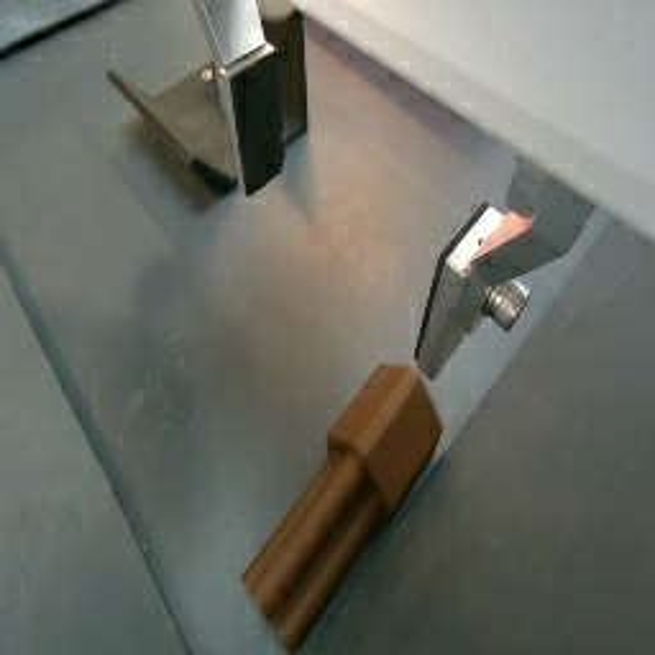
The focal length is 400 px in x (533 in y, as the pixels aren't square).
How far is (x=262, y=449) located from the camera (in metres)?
0.210

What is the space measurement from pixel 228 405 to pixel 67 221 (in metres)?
0.178

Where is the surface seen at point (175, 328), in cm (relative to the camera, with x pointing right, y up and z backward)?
(-8.9, -0.1, -24.6)

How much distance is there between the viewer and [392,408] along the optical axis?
0.580 ft

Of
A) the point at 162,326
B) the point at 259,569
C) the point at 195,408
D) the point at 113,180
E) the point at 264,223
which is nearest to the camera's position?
the point at 259,569

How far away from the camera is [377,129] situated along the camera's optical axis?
0.327m

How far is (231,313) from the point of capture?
0.818 feet

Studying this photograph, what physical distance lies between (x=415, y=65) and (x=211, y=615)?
0.180 m

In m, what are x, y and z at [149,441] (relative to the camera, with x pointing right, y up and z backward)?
(-0.092, -0.046, -0.214)

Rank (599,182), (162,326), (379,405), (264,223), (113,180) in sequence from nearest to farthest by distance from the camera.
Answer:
1. (599,182)
2. (379,405)
3. (162,326)
4. (264,223)
5. (113,180)

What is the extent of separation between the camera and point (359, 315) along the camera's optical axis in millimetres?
245

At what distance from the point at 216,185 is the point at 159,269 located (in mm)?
69

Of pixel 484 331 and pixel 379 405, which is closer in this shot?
pixel 379 405

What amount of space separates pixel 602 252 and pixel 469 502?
0.528ft

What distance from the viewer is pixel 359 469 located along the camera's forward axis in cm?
17.0

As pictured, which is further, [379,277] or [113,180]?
[113,180]

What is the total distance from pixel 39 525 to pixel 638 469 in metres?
0.223

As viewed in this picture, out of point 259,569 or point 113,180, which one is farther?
point 113,180

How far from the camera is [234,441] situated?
0.212m

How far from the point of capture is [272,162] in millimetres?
166

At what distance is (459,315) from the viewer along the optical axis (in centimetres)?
11.5

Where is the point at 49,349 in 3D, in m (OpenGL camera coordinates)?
(-0.166, -0.010, -0.243)

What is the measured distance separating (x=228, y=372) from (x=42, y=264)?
155 millimetres
